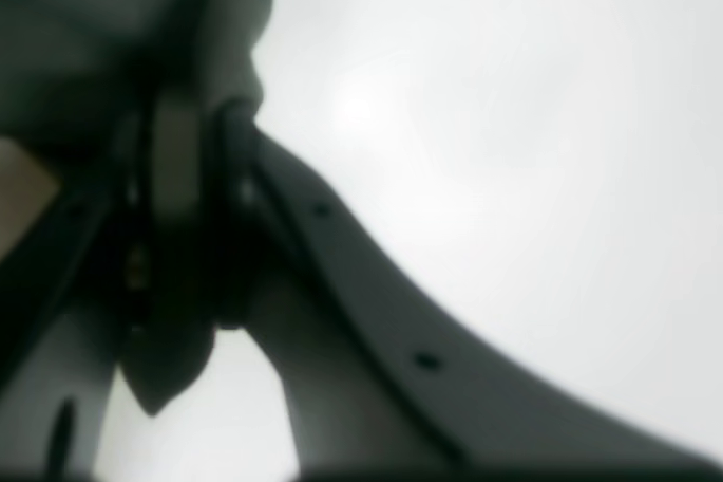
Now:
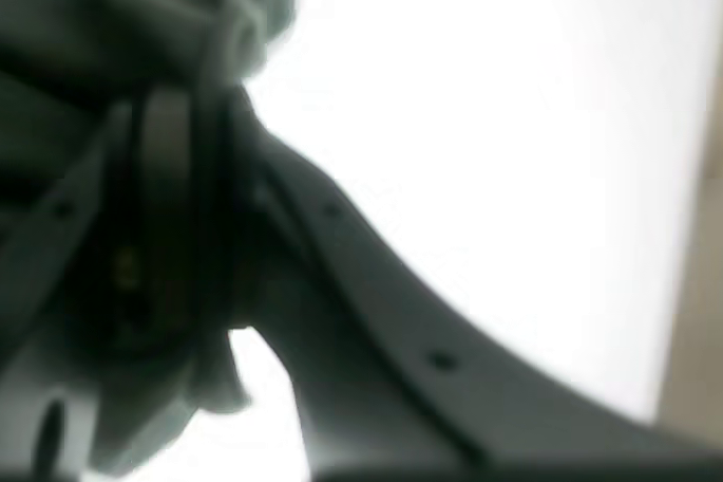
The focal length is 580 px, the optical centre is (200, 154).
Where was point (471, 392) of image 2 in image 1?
on the gripper
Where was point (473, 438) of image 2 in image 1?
on the gripper
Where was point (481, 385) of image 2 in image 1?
on the gripper
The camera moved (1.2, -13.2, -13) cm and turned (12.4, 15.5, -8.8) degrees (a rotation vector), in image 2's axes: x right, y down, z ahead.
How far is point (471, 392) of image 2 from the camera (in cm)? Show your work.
In image 1: it moves with the camera, so can't triangulate
Estimated depth ≈ 5.4 cm
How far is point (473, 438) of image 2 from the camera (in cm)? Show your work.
In image 1: it moves with the camera, so can't triangulate
Estimated depth ≈ 4.9 cm
